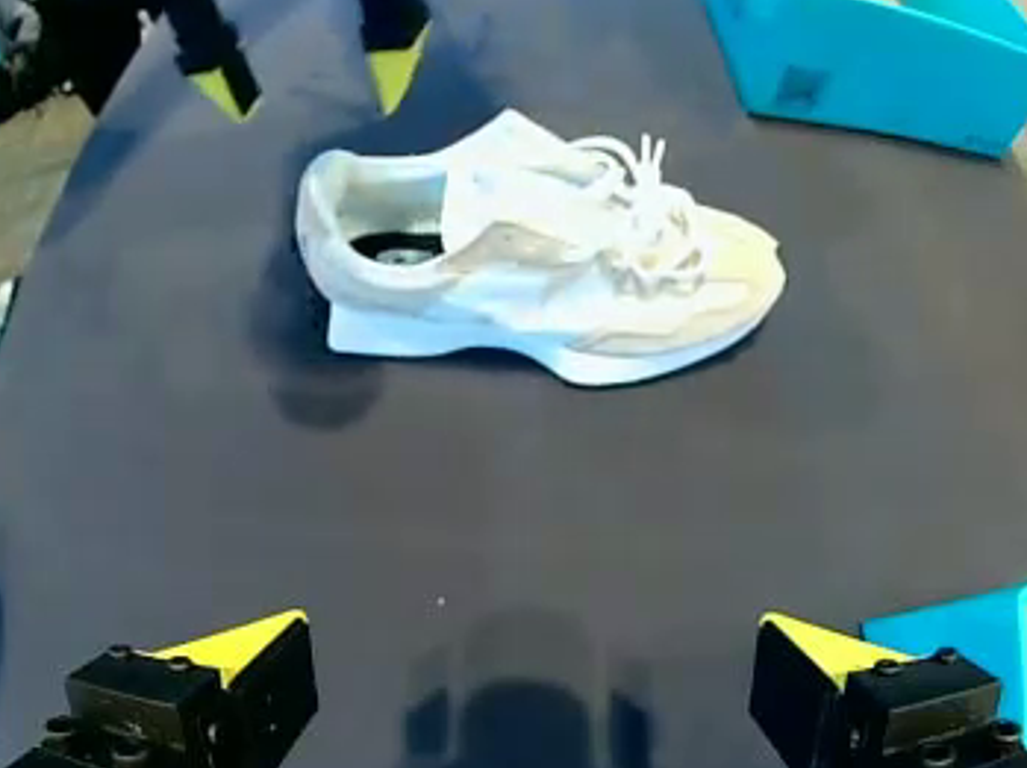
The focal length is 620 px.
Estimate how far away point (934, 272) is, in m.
0.41
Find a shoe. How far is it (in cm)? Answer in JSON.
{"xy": [542, 248], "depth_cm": 29.1}
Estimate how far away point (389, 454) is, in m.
0.35
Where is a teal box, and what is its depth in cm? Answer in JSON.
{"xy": [949, 66], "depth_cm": 38.2}
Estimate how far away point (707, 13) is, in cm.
53.4
